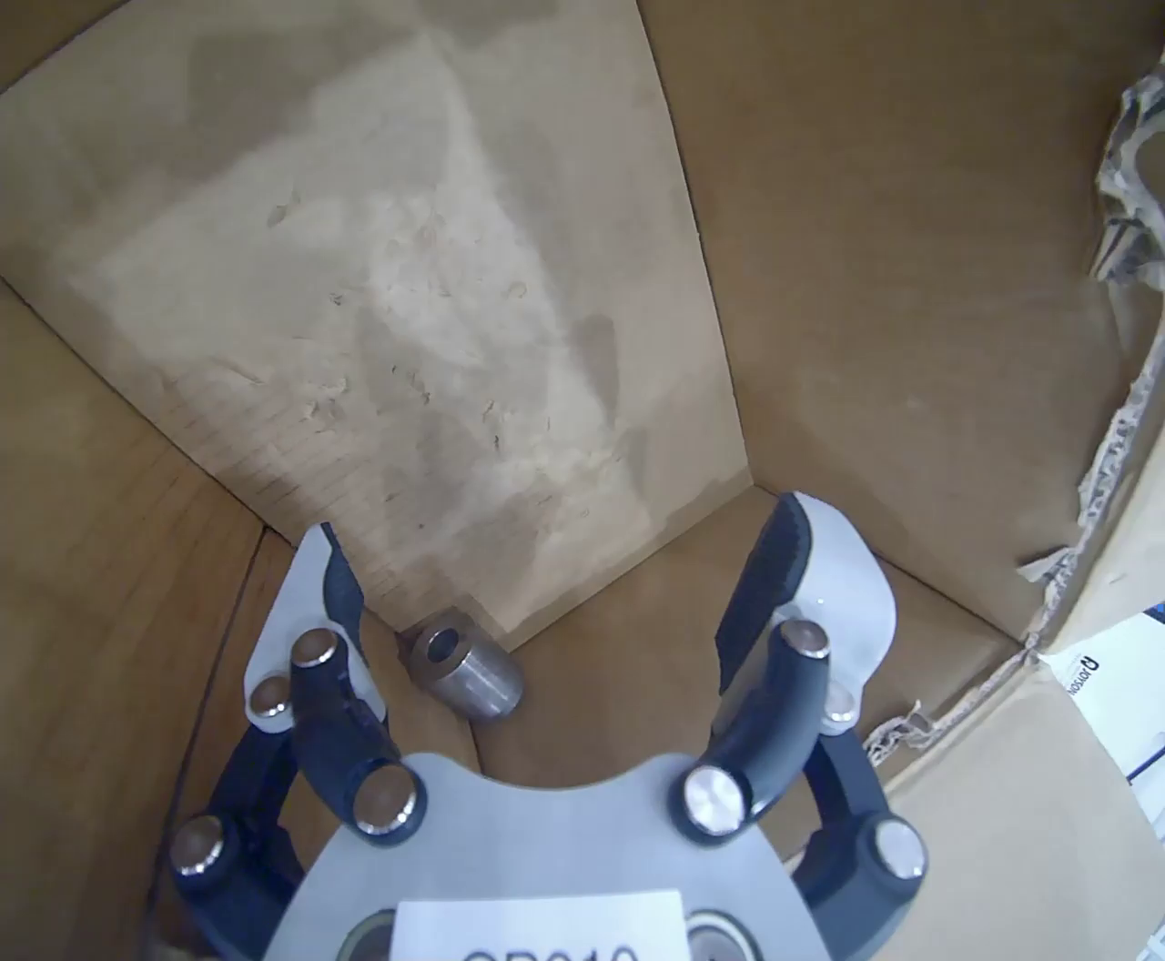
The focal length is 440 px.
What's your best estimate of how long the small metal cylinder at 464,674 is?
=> roughly 6.6 cm
